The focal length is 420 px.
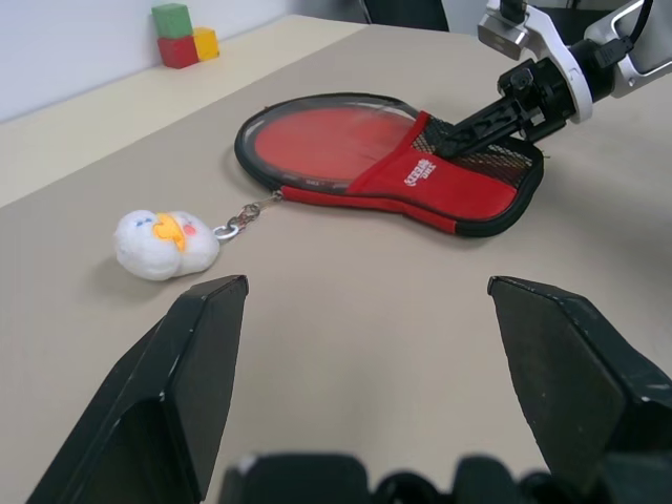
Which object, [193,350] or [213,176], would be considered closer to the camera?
[193,350]

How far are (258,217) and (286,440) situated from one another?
18.4cm

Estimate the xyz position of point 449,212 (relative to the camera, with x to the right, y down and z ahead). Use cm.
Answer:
(8.3, -3.0, 30.2)

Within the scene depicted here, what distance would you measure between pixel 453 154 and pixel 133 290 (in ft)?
0.872

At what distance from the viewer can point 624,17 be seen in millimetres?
311

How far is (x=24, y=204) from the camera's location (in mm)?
375

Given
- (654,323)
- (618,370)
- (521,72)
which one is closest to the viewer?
(618,370)

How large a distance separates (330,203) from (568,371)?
0.277 metres

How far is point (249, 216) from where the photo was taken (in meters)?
0.334

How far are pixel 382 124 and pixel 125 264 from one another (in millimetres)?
283

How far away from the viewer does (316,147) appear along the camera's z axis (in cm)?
39.8

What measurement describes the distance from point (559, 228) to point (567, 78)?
10.6 cm

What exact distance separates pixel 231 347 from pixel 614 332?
73 millimetres

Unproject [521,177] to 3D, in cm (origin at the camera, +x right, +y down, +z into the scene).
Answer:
(14.6, -6.0, 32.6)

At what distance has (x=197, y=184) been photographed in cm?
38.1

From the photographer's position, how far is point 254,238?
0.313 metres

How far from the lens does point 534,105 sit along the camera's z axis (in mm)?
324

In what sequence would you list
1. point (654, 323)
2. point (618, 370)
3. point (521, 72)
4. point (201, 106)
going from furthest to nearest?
point (201, 106) > point (521, 72) > point (654, 323) > point (618, 370)

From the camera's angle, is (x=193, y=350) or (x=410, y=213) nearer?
(x=193, y=350)

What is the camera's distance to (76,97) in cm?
60.0

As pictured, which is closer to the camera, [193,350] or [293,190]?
[193,350]

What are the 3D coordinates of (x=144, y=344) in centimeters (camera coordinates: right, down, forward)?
(-3.1, 1.5, 6.7)

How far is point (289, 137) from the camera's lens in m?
0.419
